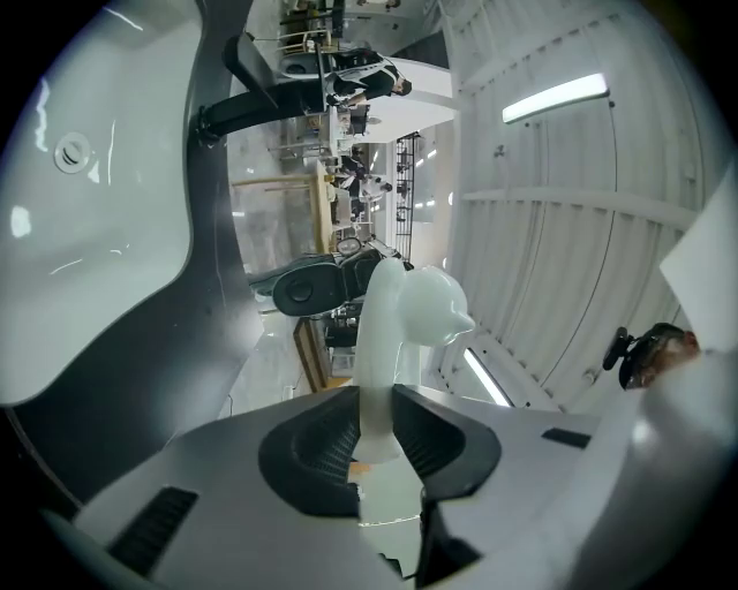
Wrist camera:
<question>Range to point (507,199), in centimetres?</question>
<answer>159.6 cm</answer>
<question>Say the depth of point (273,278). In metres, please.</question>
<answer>1.122 m</answer>
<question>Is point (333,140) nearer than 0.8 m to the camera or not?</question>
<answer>no</answer>
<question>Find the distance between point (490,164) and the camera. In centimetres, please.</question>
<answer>175.6 cm</answer>
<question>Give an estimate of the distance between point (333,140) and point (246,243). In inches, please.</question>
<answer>65.2 in</answer>
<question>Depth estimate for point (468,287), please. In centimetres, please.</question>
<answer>268.5 cm</answer>
